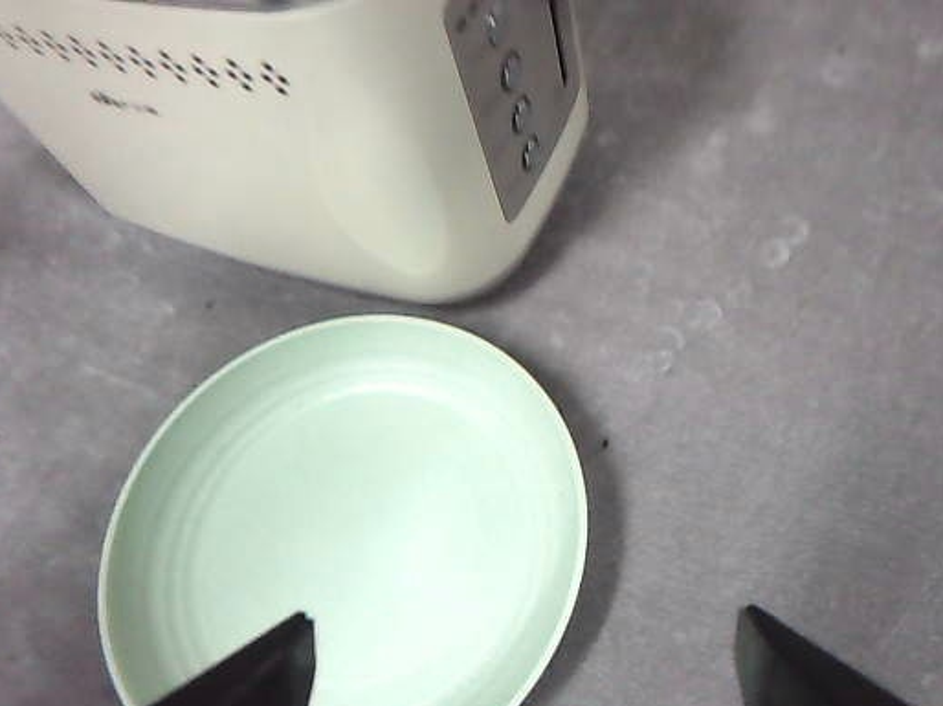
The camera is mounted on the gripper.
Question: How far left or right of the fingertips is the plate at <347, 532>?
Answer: Left by 7.5 cm

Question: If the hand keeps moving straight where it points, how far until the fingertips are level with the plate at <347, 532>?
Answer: Around 20.8 cm

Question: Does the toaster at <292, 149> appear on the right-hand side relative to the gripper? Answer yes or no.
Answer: No

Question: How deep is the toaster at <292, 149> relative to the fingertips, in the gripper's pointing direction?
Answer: Around 20.5 cm

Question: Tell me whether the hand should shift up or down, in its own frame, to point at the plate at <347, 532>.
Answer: Down

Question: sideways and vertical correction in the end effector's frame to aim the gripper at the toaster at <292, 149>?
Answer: Left by 8.2 cm, up by 6.1 cm

